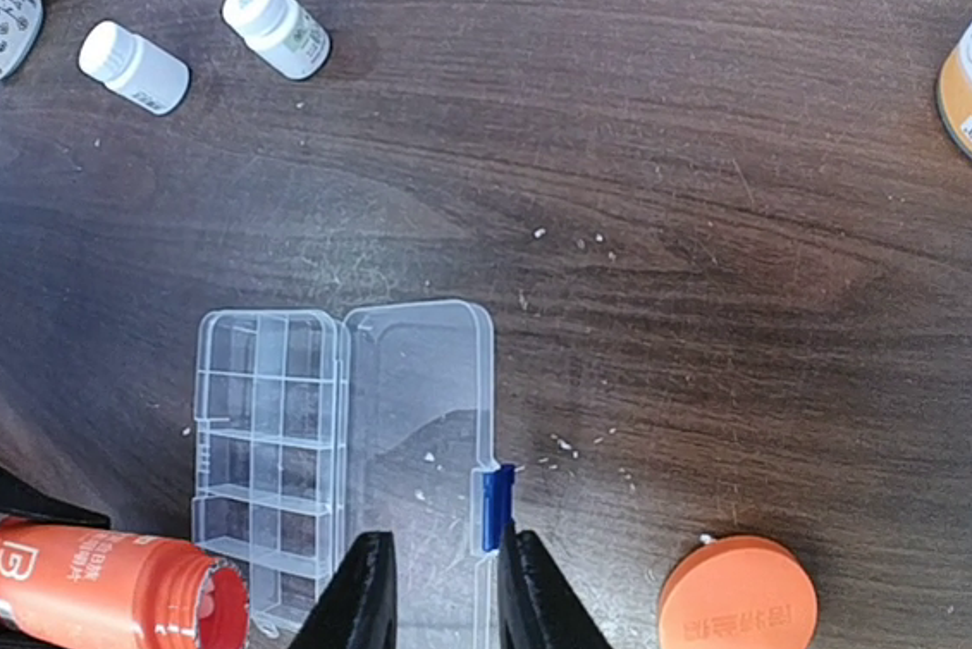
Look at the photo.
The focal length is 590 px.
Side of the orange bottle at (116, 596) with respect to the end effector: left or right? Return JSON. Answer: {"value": "left"}
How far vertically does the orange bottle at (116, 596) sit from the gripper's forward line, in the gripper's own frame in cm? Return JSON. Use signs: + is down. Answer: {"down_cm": 7.6}
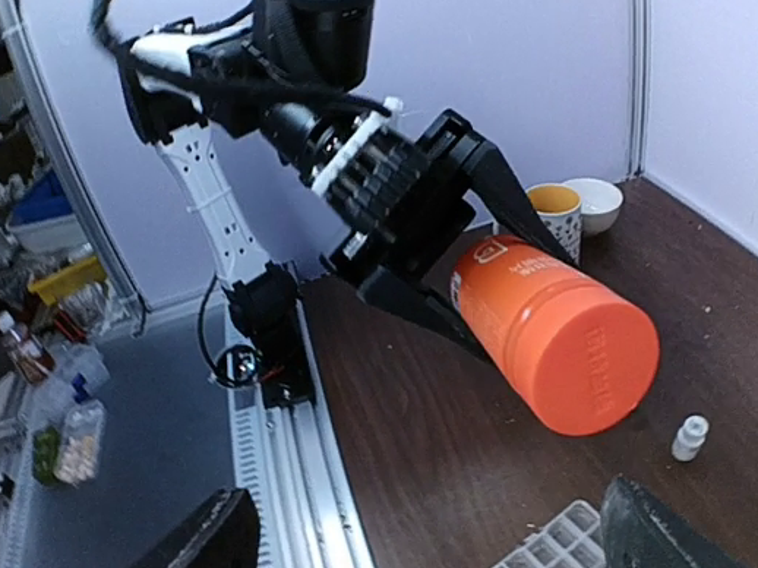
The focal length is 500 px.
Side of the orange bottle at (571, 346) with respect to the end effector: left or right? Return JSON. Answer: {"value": "right"}
